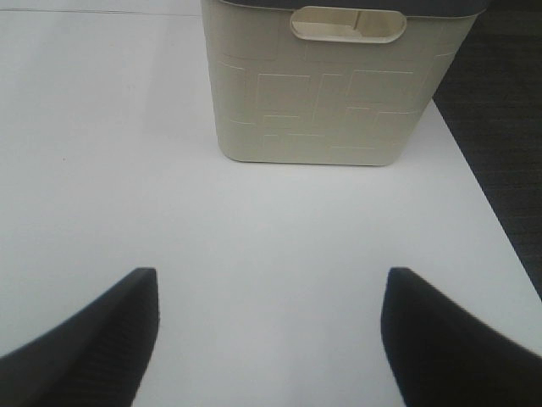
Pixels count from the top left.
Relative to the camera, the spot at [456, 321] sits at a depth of 3.5 inches.
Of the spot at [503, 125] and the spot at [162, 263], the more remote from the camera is the spot at [503, 125].
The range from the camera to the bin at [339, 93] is 13.5 inches.
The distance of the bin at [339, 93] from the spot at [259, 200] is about 4.8 inches.
